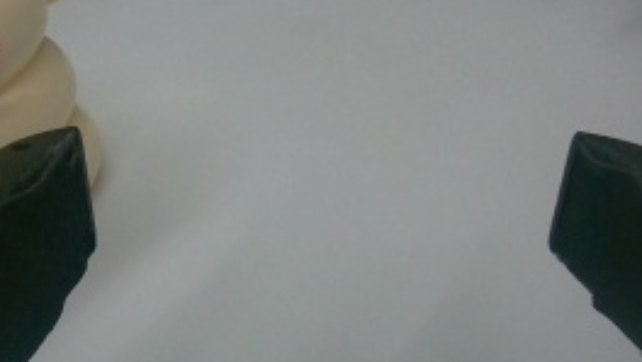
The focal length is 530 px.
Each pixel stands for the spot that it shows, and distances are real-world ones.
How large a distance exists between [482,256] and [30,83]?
0.562 feet

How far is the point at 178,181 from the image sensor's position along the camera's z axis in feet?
0.752

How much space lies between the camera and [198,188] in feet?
0.737

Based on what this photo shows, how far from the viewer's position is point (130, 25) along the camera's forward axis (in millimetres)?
369

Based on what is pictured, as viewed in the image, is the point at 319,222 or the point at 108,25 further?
the point at 108,25

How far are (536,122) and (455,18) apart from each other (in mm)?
119

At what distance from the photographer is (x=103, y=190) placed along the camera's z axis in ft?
0.747

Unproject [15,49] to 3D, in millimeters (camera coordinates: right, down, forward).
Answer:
(-104, -45, 170)

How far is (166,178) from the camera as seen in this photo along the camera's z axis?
0.231 m

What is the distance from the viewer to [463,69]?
0.938 ft

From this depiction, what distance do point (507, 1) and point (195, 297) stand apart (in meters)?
0.282

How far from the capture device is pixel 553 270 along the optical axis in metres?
0.181

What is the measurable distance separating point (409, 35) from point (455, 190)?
0.468 ft

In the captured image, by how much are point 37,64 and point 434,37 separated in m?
0.219

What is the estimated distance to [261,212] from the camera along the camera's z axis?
211 millimetres

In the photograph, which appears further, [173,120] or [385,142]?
[173,120]

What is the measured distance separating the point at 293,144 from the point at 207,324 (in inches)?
3.96

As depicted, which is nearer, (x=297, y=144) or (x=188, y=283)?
(x=188, y=283)

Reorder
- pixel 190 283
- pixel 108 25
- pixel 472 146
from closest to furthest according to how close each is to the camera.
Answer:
1. pixel 190 283
2. pixel 472 146
3. pixel 108 25

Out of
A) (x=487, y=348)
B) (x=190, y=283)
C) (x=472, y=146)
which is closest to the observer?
(x=487, y=348)

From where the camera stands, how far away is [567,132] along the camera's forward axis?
23.8 cm

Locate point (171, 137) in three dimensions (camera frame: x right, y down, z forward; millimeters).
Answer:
(-74, -22, 255)

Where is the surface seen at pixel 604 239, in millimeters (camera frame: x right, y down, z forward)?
(44, 9, 85)
